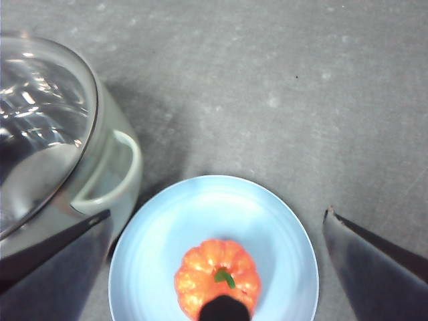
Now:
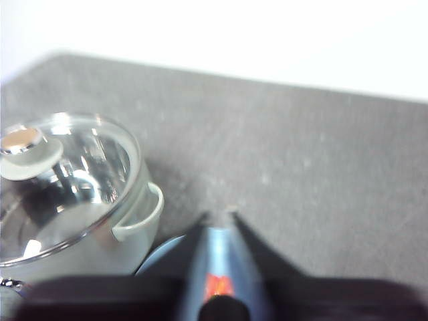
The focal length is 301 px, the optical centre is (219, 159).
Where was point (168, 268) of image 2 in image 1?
on the gripper
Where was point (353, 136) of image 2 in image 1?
[384, 34]
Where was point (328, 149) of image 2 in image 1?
[352, 54]
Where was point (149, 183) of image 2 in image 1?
[117, 132]
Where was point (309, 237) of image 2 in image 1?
[331, 174]
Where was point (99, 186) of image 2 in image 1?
[57, 124]
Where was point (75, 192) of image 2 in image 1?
[27, 135]
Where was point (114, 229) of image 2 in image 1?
[74, 203]
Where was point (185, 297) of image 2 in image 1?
on the gripper
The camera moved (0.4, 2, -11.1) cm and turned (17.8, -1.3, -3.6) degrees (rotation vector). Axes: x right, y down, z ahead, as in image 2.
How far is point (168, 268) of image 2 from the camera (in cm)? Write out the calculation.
Match in image 1: it moves with the camera, so can't triangulate
Estimated depth ≈ 8.2 cm
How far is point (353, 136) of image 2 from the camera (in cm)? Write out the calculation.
Match in image 1: (384, 34)
Lens distortion: small
With the camera's turn undone = (384, 34) rotated by (-17.8, 1.3, 3.6) degrees = (385, 143)
Parallax in x = 385 - 353 = 32 px
Pixels from centre = 385 - 219 = 166 px
Depth = (focal length × move right - pixels from centre × move ahead) / parallax = (301 × 0.4 - 166 × (-11.1)) / 32 = (120.4 - (-1842.6)) / 32 = 1963 / 32 = 61.3 cm
